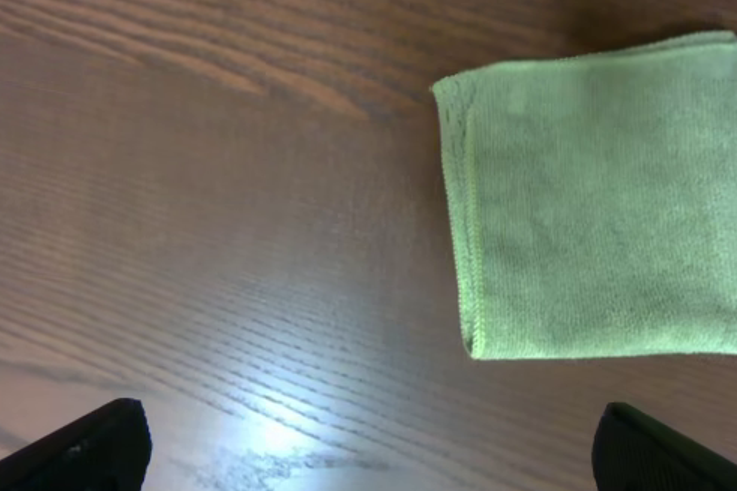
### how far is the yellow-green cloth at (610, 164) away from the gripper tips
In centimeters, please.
20.3

